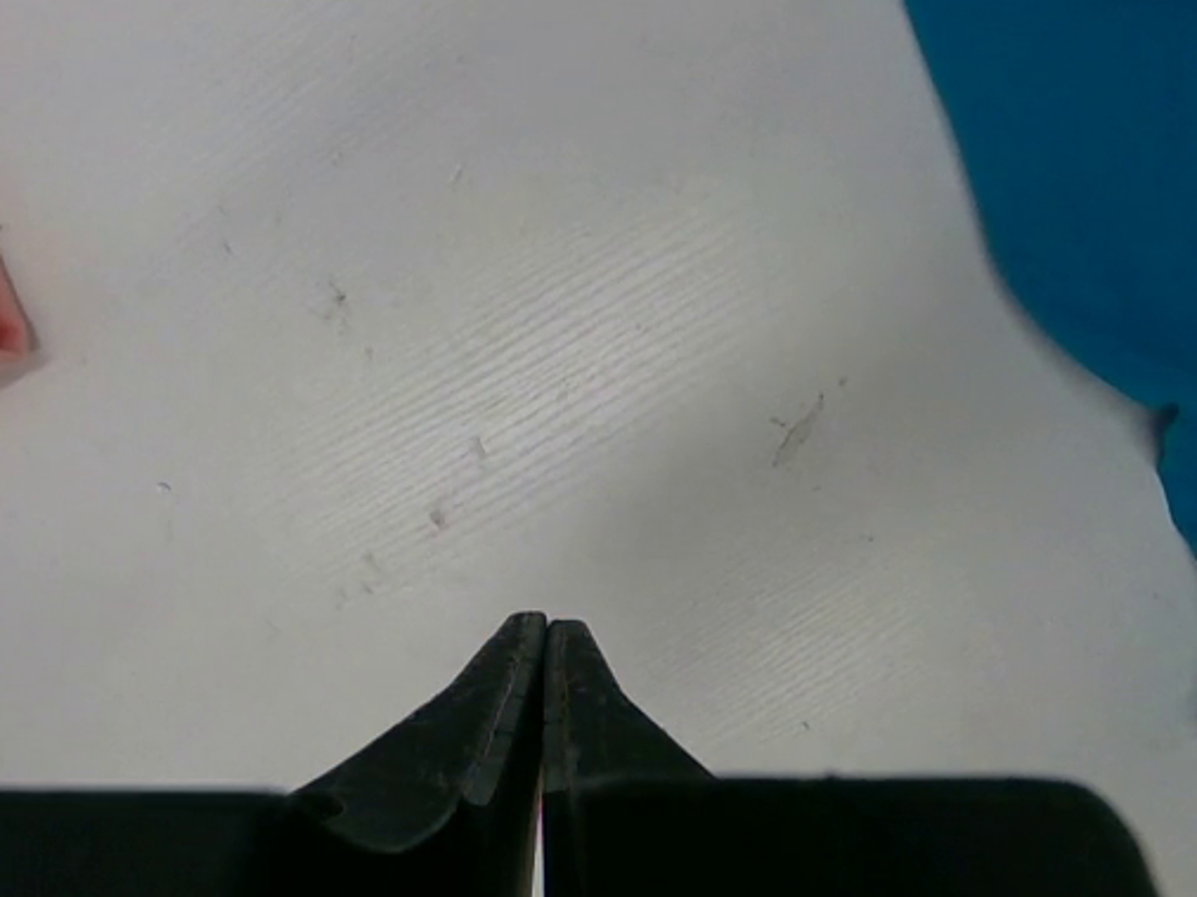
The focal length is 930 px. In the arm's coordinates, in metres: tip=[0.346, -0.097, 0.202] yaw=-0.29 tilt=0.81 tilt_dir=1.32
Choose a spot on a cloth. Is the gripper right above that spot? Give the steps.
Cloth: pixel (1141, 98)
Spot straight below the gripper: (590, 540)
Offset right in the picture ≈ 0.181 m
Offset up in the picture ≈ 0.147 m
Picture right, in the arm's axes = (cos(yaw), sin(yaw)) = (cos(-0.29), sin(-0.29)) = (0.958, -0.286)
Picture up, in the arm's axes = (-sin(yaw), cos(yaw)) = (0.286, 0.958)
Move = offset right × picture right + offset up × picture up = 0.181 × (0.958, -0.286) + 0.147 × (0.286, 0.958) = (0.215, 0.089) m
New position = tip + move = (0.346, -0.097) + (0.215, 0.089) = (0.561, -0.008) m
Distance to move = √(0.215² + 0.089²) = 0.233 m
Lined up (within 0.02 m)? 0.233 ≥ 0.02, so no
